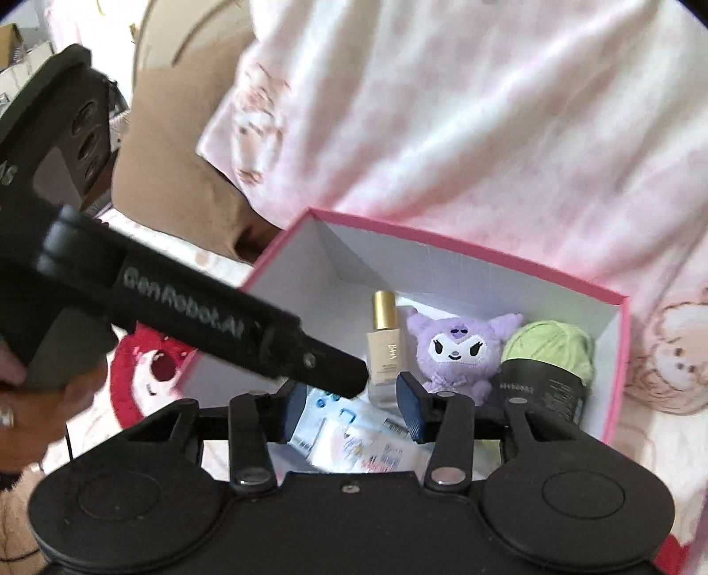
[INFO] the bottle near 384,350 depth (cm): 28.7
[INFO] distant one of pixel 358,339, the box near 620,354: pixel 358,339
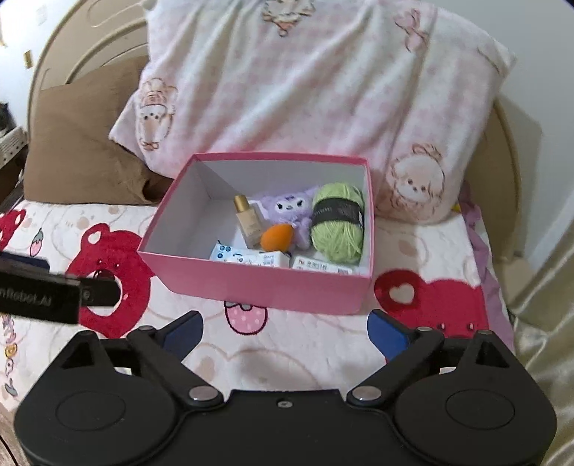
[INFO] the pink box near 258,281 depth (cm): 31.8
